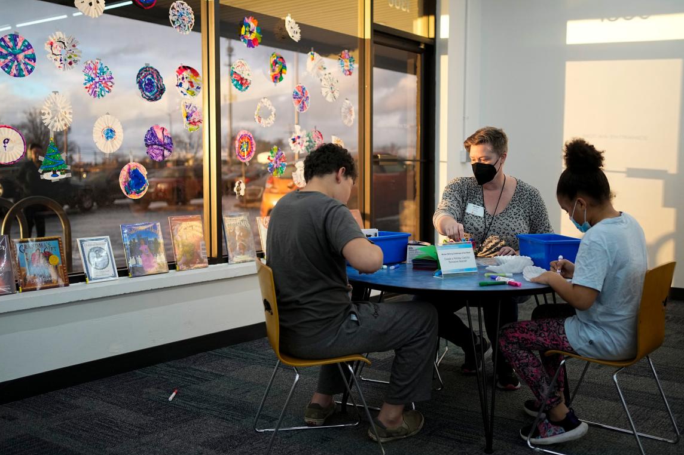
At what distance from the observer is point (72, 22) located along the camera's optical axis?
388 centimetres

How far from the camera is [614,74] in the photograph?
6450mm

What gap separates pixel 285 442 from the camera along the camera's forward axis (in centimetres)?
304

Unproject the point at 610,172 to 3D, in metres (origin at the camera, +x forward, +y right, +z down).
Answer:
(6.54, 2.62, -0.53)

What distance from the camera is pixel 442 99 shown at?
6823 millimetres

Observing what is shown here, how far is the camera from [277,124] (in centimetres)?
524

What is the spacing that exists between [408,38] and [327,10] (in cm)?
114

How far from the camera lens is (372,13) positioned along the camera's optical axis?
19.6ft

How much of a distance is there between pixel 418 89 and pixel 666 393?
399 cm

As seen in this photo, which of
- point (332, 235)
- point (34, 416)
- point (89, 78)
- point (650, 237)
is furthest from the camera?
point (650, 237)

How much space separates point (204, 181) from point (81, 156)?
3.07 feet

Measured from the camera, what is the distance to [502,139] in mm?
3668

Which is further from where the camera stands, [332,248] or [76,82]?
[76,82]

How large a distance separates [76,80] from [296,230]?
1.99 meters

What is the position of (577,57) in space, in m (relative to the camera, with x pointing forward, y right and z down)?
(6.64, 2.33, -1.69)

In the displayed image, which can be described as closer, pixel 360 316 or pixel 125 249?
pixel 360 316

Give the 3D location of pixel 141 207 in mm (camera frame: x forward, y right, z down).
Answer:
(4336, -1302, -130)

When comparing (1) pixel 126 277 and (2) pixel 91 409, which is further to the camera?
(1) pixel 126 277

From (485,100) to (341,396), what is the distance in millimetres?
4523

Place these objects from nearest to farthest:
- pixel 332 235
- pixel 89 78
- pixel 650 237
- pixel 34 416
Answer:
pixel 332 235, pixel 34 416, pixel 89 78, pixel 650 237

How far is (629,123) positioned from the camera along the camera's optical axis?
6.40m

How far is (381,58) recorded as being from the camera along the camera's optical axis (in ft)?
20.6

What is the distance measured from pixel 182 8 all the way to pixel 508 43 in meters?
3.84
